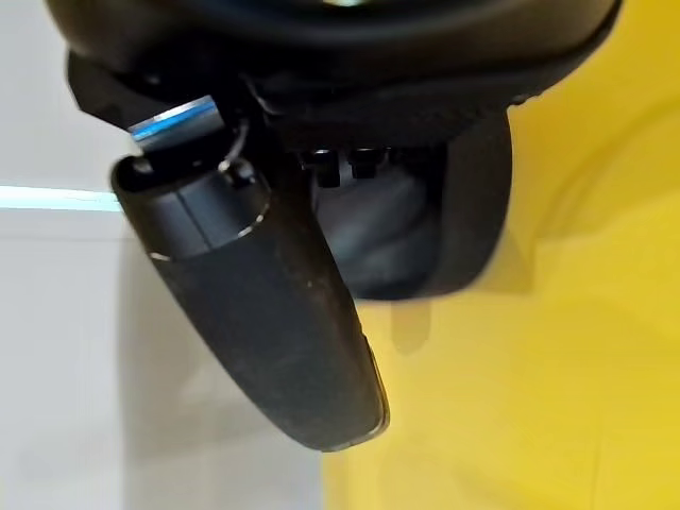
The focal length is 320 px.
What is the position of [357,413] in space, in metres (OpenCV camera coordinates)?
(0.005, 0.042, 0.089)

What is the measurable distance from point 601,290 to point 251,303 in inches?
5.14

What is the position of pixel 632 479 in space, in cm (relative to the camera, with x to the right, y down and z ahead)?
(10.7, 7.9, 11.5)

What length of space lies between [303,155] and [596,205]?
0.11m

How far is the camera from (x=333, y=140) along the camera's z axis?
0.07 meters

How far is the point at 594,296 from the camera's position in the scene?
124 millimetres

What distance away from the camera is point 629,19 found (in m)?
0.11

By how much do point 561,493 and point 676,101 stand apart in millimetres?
156

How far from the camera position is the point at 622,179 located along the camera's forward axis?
11.4 cm

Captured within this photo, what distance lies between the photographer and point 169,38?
42mm

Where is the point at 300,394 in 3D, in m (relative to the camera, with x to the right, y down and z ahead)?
(-0.010, 0.032, 0.079)

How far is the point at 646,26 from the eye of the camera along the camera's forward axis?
105 millimetres

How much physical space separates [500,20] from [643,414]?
0.14 meters

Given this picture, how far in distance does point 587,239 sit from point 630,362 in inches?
1.85

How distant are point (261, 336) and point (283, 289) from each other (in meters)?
0.01

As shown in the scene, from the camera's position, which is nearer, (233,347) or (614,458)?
(233,347)

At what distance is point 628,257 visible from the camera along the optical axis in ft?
0.37

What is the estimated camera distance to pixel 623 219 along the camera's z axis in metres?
0.11

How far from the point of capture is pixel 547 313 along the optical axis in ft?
0.46

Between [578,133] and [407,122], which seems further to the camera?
[578,133]
